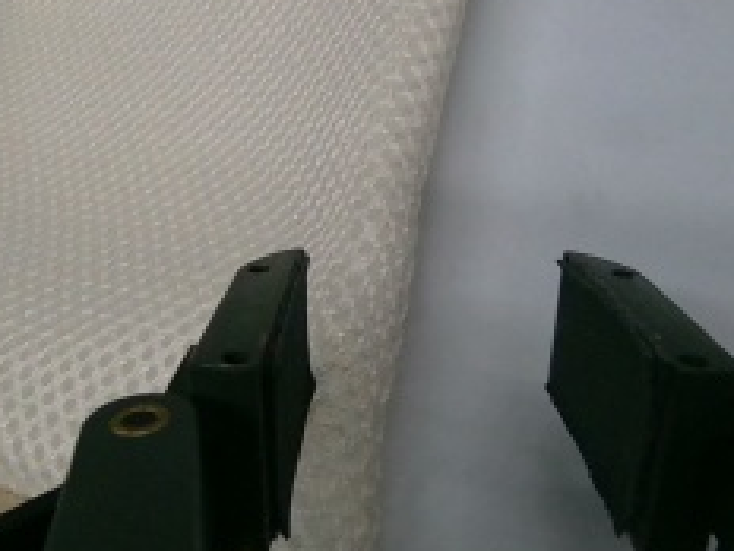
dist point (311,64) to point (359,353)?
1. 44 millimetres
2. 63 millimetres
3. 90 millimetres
3
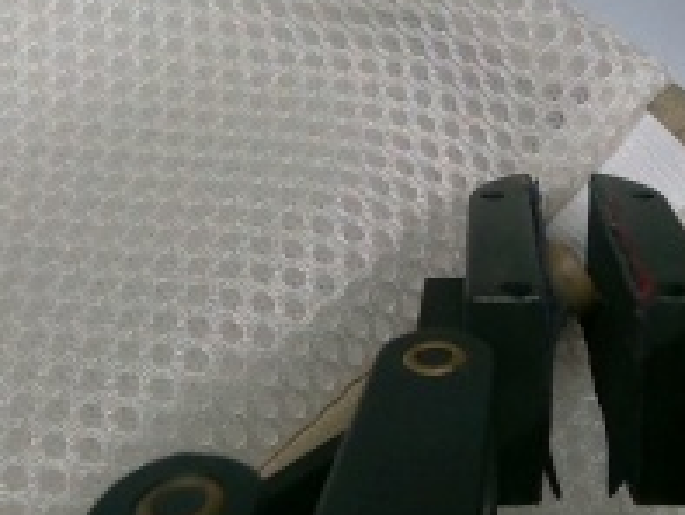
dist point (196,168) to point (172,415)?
30 millimetres
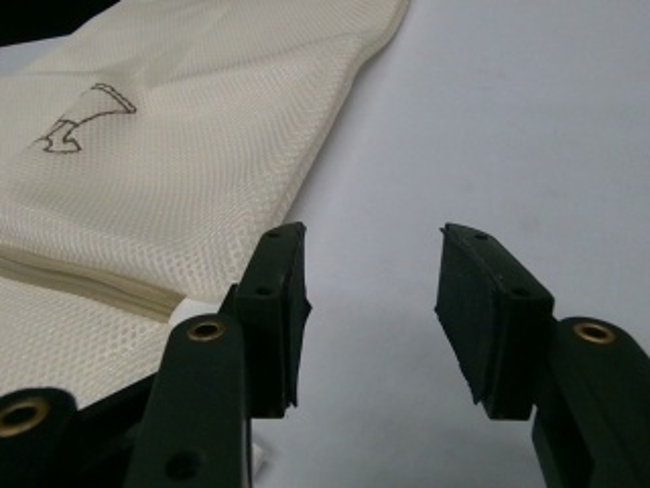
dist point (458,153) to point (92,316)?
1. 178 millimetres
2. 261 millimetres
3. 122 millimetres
1
